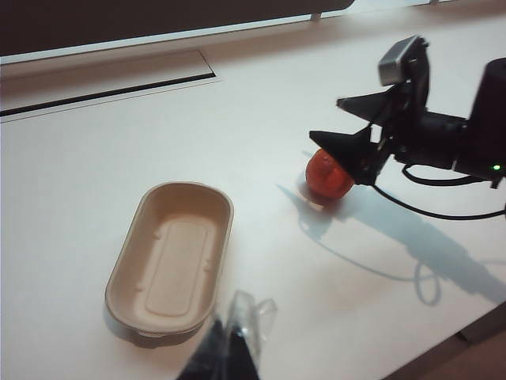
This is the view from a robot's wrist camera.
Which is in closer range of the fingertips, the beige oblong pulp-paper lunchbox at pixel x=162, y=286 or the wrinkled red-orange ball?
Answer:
beige oblong pulp-paper lunchbox
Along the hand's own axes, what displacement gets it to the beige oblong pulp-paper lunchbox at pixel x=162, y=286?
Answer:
left 10.9 cm / down 22.7 cm / forward 25.3 cm
